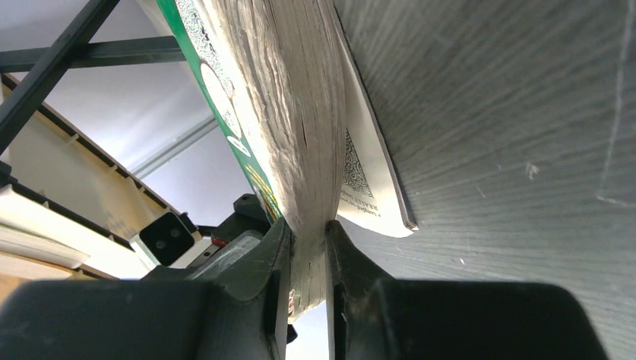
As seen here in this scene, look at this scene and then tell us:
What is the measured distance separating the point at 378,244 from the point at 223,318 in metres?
0.256

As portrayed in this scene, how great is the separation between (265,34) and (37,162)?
1.248 feet

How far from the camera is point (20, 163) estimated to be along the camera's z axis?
1.016ft

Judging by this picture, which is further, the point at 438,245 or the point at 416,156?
the point at 438,245

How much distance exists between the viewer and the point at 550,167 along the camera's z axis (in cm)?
7.7

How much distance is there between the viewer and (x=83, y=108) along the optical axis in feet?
1.892

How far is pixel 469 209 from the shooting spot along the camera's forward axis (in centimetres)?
12.0

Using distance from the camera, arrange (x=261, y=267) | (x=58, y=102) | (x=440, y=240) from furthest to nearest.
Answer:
(x=58, y=102)
(x=440, y=240)
(x=261, y=267)

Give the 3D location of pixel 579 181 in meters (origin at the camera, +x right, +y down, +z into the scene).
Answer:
(0.058, 0.000, 0.073)

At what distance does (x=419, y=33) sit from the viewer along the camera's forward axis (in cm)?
8.5

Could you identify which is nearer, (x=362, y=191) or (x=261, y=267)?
(x=261, y=267)

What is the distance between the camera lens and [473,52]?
2.93 inches

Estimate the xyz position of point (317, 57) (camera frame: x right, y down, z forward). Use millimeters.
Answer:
(0, -40, 106)

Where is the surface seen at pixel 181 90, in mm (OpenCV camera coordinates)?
(-306, -202, 734)

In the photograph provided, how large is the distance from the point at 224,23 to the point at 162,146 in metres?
0.913

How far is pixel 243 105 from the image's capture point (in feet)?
0.375

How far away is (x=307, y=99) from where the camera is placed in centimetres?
11.0

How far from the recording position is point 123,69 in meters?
0.561

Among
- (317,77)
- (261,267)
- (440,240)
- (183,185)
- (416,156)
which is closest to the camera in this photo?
(261,267)

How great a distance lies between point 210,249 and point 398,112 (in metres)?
0.233

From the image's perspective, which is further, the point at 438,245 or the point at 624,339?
the point at 438,245

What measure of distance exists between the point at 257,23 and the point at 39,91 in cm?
29.9

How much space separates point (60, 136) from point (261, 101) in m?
0.494
